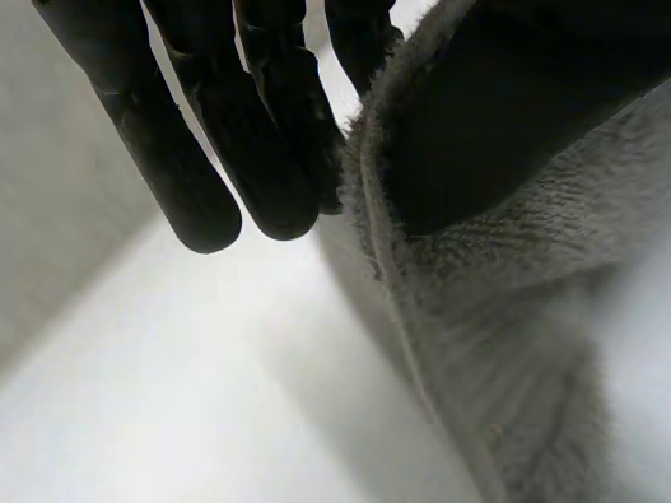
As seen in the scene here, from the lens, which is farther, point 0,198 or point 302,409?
point 0,198

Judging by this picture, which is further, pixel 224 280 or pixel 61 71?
pixel 61 71

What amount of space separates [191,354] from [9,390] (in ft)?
1.032

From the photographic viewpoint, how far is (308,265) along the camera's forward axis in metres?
0.353

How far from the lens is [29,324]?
0.608 m

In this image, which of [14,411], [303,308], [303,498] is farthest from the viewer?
[14,411]

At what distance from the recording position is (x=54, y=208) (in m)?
0.586

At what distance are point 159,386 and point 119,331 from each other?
12.9cm

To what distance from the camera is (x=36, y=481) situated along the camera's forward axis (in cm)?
38.7

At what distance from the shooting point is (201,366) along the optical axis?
351 mm

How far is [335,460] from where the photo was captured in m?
0.240

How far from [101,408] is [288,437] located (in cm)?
21.3

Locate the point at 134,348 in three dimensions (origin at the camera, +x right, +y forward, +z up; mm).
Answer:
(-173, 431, -83)

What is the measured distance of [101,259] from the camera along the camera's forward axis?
628 mm

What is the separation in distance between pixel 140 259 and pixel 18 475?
237 millimetres

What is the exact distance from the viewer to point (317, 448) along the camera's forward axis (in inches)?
9.80

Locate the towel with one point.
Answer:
(532, 268)

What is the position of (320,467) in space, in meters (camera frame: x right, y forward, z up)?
(-0.007, 0.242, -0.104)
